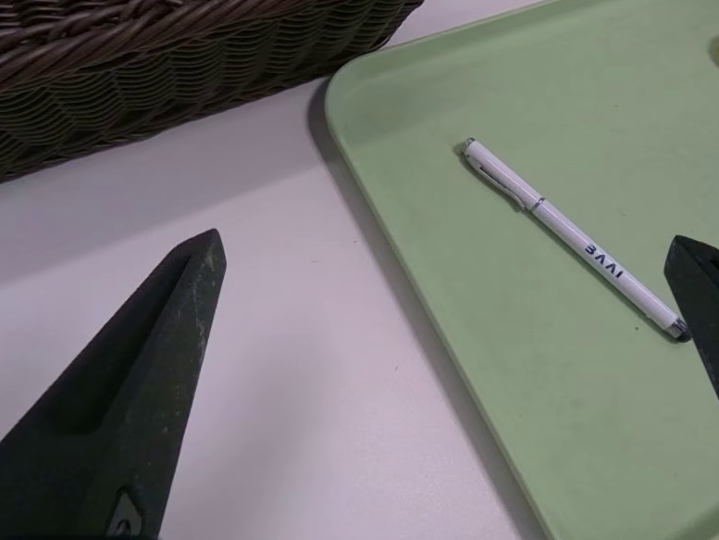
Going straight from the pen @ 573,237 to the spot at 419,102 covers 10.6 cm.
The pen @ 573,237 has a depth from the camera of 27.6 cm.
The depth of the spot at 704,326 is 10.5 cm.
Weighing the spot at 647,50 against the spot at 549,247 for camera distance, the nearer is the spot at 549,247.
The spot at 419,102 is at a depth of 31.1 cm.
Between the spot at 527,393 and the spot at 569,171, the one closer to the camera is the spot at 527,393.
